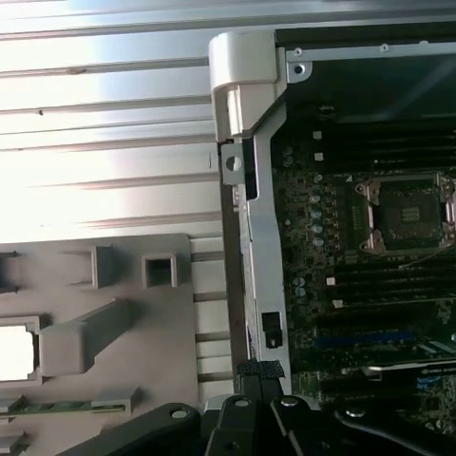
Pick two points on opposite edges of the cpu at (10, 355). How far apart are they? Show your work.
Actual size ≈ 5.0 cm
Edges: (10, 326), (10, 380)
Apparent size = 380 - 326 = 54 px
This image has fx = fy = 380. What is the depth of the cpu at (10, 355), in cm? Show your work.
Distance = focal length · actual size / apparent size = 380 · 5.0 / 54 = 35.2 cm
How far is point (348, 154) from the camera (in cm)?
36.1
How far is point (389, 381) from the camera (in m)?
0.35
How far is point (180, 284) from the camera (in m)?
0.37
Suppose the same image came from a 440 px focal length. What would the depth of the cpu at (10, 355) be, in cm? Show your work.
Distance = focal length · actual size / apparent size = 440 · 5.0 / 54 = 40.7 cm
